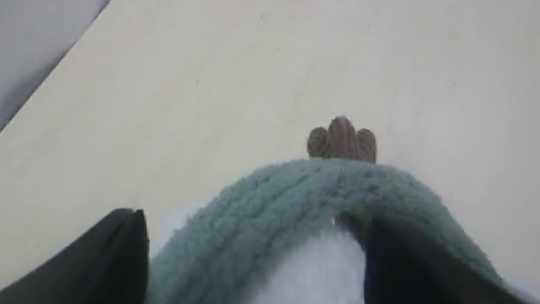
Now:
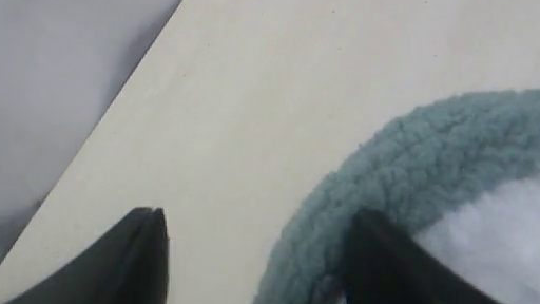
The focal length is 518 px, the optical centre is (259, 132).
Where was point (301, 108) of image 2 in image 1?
[163, 164]
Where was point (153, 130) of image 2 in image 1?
[25, 177]
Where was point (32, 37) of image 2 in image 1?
out of view
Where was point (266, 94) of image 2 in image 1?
[134, 149]
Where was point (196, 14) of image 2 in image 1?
[77, 69]
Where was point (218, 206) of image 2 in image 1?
hidden
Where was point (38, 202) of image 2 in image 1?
out of view
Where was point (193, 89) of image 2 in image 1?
[67, 140]
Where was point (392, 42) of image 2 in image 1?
[242, 112]
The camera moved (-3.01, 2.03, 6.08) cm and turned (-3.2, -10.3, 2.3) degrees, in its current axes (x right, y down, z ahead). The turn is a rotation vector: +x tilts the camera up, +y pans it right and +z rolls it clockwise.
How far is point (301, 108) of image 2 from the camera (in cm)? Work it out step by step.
Match in image 1: (163, 164)
Lens distortion: small
Corrected for the turn = (163, 164) rotated by (3.2, 10.3, -2.3) degrees = (258, 137)
Shift in x = 258 - 301 = -43 px
Pixels from centre = 258 - 259 = -1 px
Depth = (focal length * move right - pixels from centre * move ahead) / shift = (518 * (-3.01) - (-1) * 6.08) / (-43) = (-1559.18 - (-6.08)) / (-43) = -1553.1 / (-43) = 36.1 cm
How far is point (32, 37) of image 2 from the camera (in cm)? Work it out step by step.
Match in image 1: out of view, so can't triangulate
Estimated depth ~ 38.0 cm
